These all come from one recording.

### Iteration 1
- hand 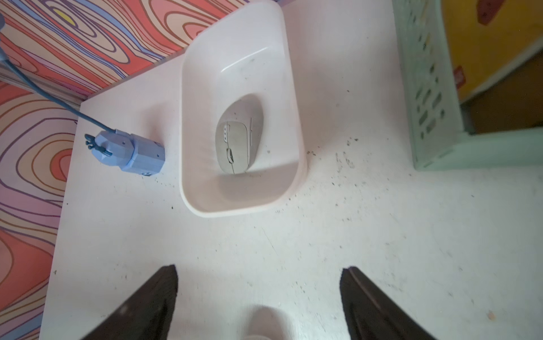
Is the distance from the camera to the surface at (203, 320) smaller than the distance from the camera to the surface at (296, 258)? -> No.
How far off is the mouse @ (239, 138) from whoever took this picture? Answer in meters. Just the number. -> 0.253
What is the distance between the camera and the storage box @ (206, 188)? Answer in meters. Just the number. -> 0.274
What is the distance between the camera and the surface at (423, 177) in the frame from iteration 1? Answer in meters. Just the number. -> 0.197

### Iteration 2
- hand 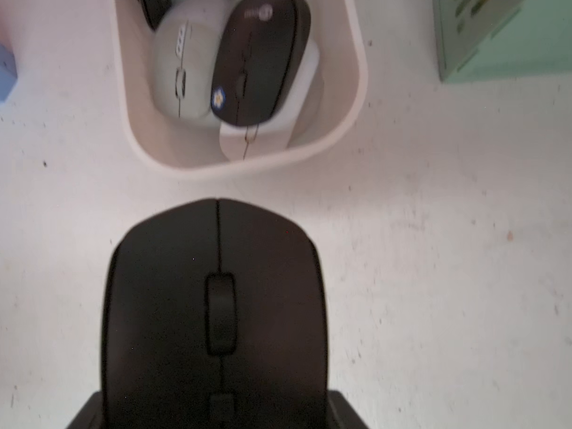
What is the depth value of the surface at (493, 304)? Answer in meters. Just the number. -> 0.273
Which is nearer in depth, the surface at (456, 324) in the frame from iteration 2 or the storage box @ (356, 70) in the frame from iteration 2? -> storage box @ (356, 70) in the frame from iteration 2
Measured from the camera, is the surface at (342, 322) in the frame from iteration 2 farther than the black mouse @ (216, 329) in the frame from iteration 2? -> Yes.
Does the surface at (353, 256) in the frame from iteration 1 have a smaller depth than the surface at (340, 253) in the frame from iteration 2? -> Yes.
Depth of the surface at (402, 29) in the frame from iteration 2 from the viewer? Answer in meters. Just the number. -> 0.297
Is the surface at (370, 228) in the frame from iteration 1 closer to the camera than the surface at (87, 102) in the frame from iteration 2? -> Yes.
